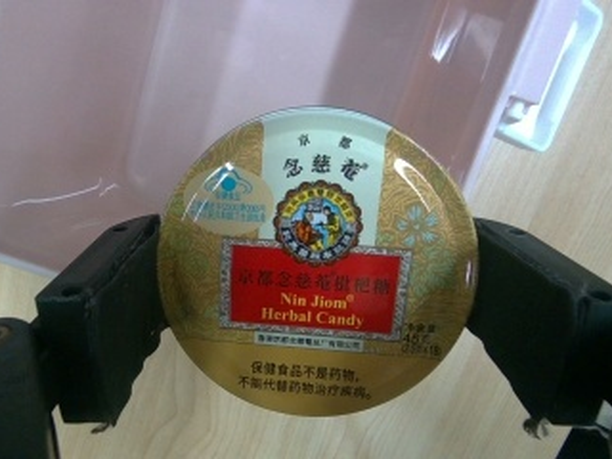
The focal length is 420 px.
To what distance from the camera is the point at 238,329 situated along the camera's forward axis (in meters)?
0.089

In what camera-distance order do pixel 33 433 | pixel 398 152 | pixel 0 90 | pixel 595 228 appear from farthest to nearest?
pixel 595 228 → pixel 0 90 → pixel 398 152 → pixel 33 433

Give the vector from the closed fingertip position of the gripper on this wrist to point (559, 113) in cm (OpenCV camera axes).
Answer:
(8.2, -4.5, 2.8)

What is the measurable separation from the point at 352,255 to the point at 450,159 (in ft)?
0.233

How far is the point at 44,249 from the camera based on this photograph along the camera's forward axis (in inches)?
5.27

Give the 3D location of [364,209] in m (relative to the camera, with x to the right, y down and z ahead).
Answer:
(0.011, -0.004, 0.083)

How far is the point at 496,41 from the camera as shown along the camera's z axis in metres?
0.129

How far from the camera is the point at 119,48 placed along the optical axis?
205 mm

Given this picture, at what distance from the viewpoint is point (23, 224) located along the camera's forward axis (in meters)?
0.139

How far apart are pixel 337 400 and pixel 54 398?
5.6cm

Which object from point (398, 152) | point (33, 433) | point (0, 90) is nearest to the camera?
point (33, 433)

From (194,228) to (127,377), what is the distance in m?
0.031

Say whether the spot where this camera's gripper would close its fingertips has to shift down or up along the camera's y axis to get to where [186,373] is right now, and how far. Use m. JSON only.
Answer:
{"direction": "down", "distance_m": 0.088}

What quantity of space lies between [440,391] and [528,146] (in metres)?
0.185

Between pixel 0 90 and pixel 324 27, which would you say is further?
pixel 324 27

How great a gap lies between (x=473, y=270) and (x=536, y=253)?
1.2cm

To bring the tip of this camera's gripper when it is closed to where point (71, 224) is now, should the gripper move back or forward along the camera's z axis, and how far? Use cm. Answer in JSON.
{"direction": "forward", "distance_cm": 4.6}

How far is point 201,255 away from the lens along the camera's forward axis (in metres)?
0.085

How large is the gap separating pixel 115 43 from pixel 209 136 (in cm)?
6.8

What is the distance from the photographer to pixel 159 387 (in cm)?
27.2

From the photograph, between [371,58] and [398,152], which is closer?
[398,152]

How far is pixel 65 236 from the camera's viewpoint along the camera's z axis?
14.8cm

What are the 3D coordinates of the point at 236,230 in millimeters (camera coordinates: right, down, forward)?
(-14, 0, 84)

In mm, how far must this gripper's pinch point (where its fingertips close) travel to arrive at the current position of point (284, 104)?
148

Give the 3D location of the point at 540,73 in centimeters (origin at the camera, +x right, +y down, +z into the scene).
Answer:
(6.3, -4.2, 11.6)

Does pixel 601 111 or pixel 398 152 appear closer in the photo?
pixel 398 152

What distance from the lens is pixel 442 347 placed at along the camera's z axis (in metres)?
0.091
